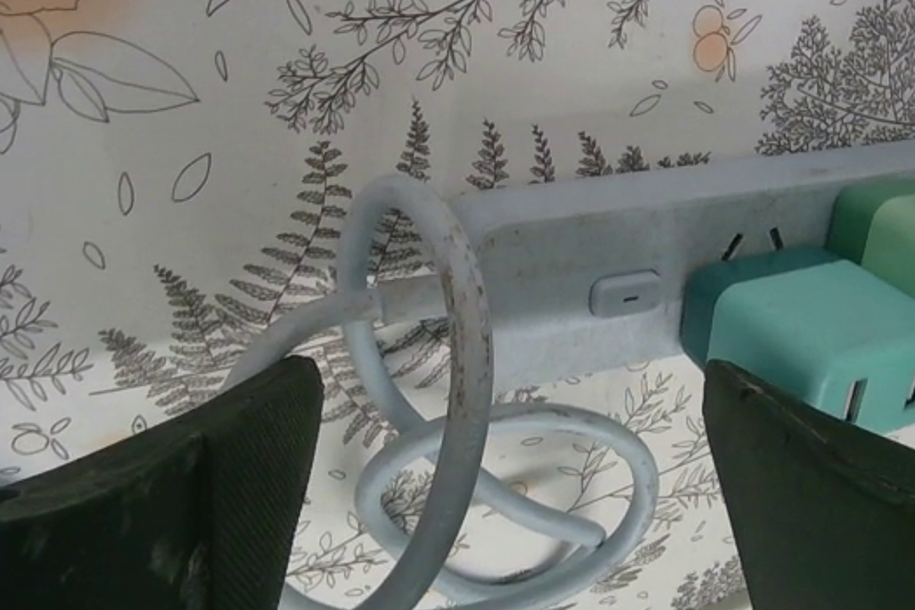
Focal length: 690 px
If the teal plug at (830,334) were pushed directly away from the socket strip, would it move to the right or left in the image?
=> Right.
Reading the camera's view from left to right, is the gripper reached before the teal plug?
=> Yes.
